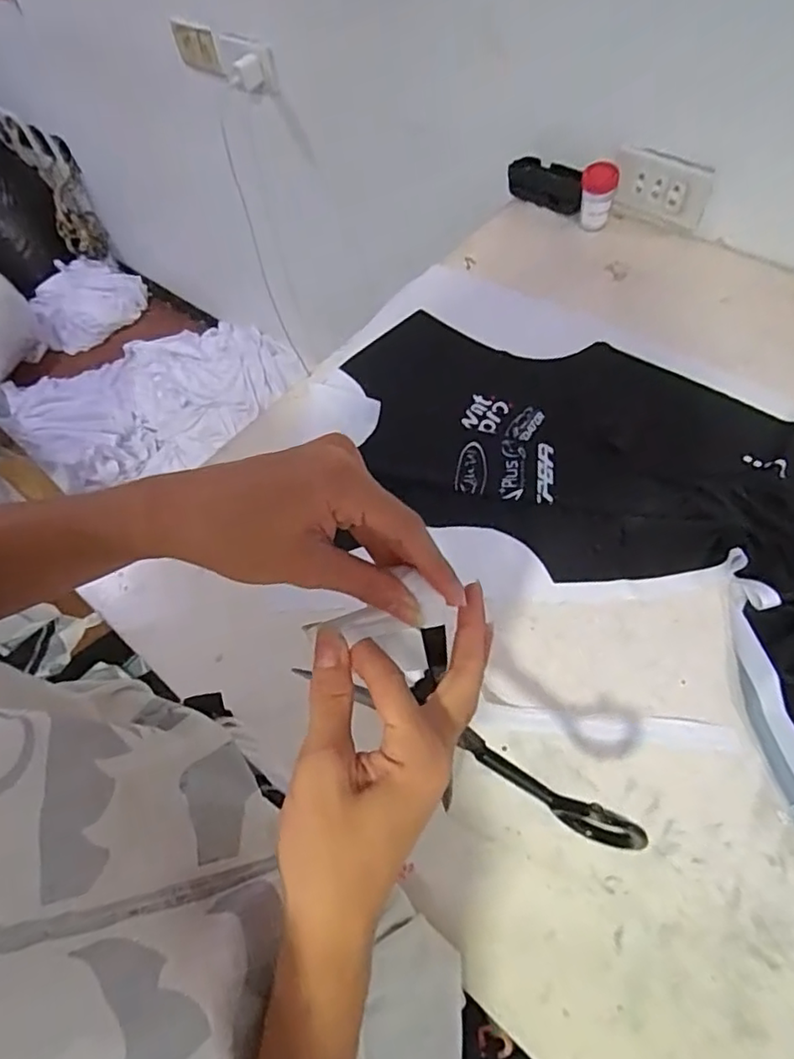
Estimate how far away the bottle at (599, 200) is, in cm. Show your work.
Opposite edges: (601, 160), (596, 231)
True size ≈ 9.2 cm
Size in pixels = sqrt((601 - 596)^2 + (231 - 160)^2) = 71 px
Focal length ≈ 610 px
Depth = focal length * true size / size in pixels = 610 * 9.2 / 71 = 79.0 cm
